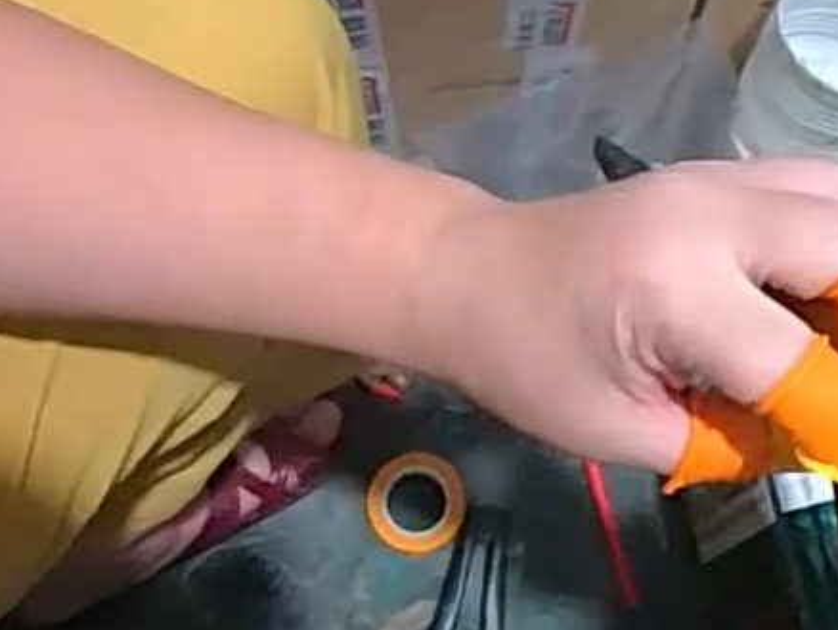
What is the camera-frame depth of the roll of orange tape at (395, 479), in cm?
75.8
